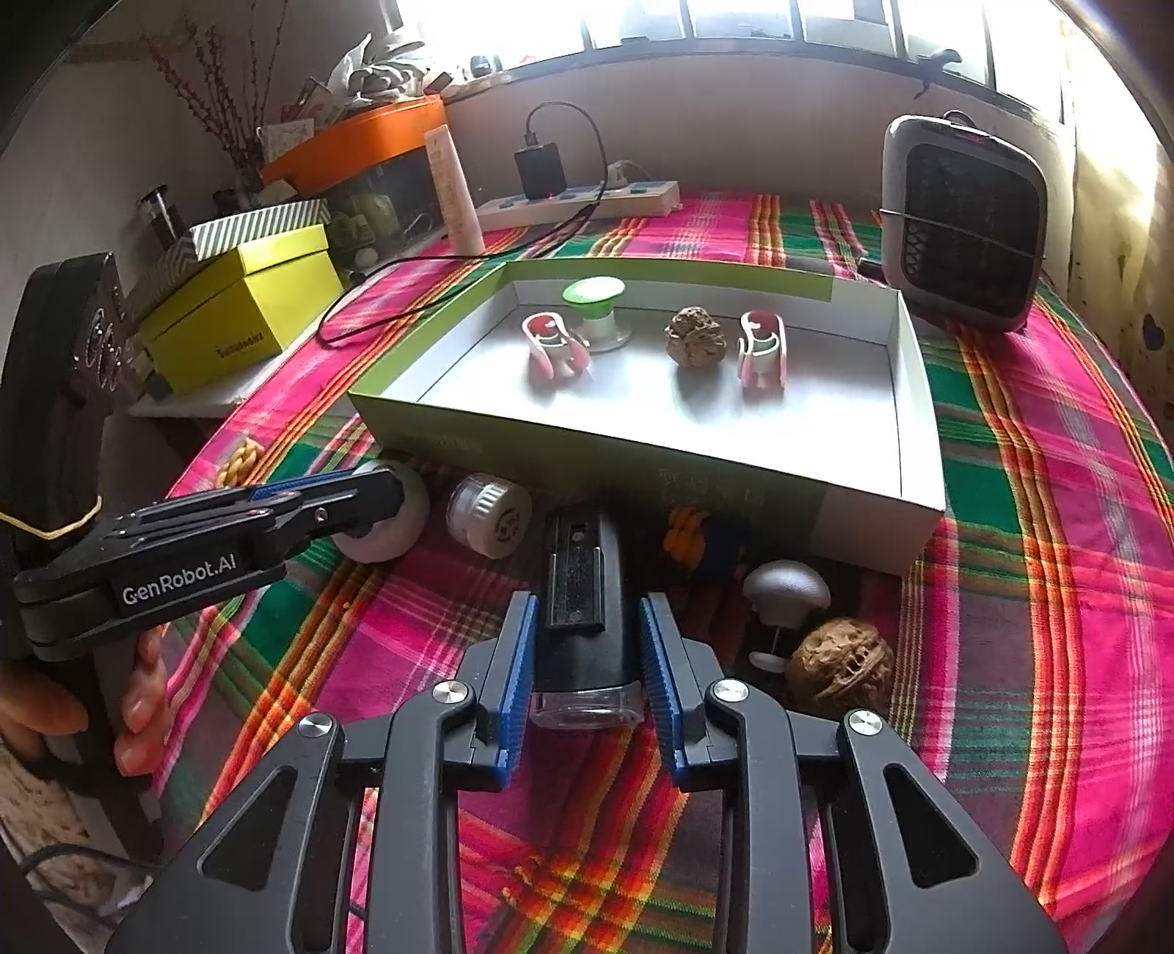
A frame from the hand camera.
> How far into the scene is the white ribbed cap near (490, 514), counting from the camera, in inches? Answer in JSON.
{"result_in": 6}
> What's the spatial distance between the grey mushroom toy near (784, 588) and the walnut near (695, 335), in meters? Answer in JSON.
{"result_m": 0.12}
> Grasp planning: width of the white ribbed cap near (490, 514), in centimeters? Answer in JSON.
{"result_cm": 3}
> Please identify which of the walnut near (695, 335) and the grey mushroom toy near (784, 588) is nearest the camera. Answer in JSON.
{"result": "grey mushroom toy"}
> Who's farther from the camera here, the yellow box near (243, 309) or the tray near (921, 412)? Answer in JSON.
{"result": "yellow box"}
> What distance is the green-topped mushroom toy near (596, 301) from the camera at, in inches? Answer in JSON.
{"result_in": 8}
